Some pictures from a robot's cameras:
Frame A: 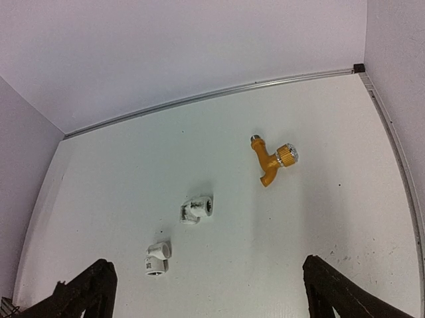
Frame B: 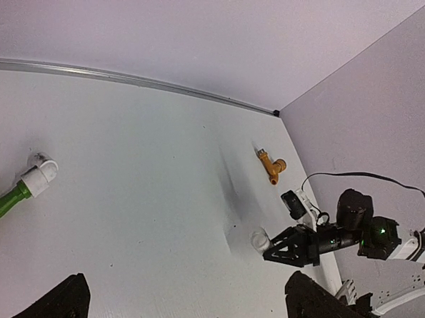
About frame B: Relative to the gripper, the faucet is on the left.
